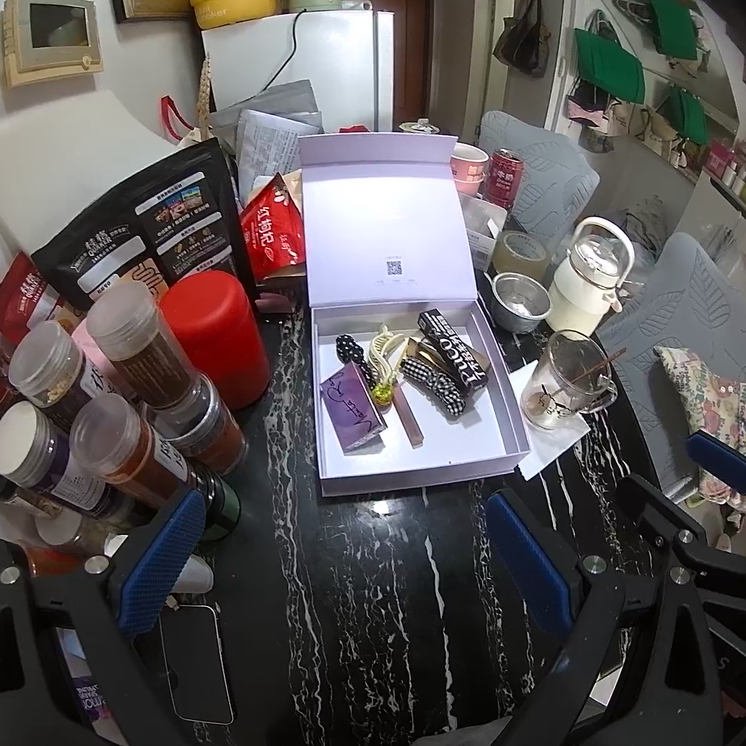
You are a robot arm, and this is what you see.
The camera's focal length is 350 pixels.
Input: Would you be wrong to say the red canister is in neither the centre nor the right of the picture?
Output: no
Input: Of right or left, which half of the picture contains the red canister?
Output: left
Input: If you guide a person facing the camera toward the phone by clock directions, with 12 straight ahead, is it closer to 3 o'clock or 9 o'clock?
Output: 3 o'clock
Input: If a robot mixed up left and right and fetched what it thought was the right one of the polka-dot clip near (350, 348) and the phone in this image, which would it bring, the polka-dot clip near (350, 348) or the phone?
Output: the phone
